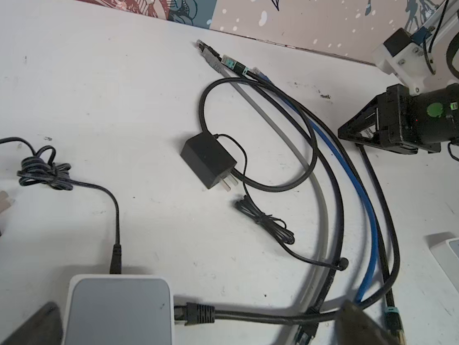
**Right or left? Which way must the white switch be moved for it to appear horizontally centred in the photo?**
right

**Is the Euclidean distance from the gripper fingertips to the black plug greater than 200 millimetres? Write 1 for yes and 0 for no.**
0

